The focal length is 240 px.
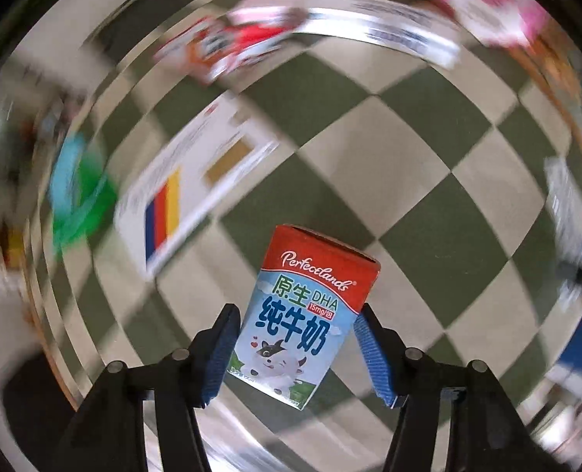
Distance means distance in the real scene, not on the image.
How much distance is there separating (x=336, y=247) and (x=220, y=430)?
19.4 centimetres

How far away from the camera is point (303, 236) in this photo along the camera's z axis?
0.344 ft

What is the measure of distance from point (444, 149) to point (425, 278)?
0.093m

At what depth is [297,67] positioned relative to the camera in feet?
0.553

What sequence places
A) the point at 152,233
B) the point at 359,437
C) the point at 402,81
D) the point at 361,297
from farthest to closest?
the point at 152,233 → the point at 402,81 → the point at 359,437 → the point at 361,297

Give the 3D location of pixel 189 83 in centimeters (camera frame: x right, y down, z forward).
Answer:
(-10.6, -16.0, 19.4)

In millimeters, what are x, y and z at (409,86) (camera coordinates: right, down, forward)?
(95, -123, 147)

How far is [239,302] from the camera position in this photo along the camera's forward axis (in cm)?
15.8

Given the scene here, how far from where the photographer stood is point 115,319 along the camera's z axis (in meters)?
0.185

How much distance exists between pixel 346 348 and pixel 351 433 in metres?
0.077

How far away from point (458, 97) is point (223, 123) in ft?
0.658

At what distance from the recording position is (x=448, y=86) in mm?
140

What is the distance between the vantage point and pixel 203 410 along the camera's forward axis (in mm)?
156

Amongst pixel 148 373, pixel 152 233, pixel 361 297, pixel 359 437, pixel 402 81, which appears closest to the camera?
pixel 148 373

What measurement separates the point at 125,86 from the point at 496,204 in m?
0.445

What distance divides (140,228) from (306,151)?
15.7 centimetres

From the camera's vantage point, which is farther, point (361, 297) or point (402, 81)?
point (402, 81)

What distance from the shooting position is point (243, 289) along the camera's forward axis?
158mm

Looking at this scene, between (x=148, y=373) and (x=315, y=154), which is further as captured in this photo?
(x=315, y=154)

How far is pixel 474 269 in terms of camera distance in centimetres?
12.6

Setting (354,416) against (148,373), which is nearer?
(148,373)

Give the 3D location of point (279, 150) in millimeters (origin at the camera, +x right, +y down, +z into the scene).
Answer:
(-8, -62, 163)

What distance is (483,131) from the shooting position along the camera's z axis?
5.16 inches
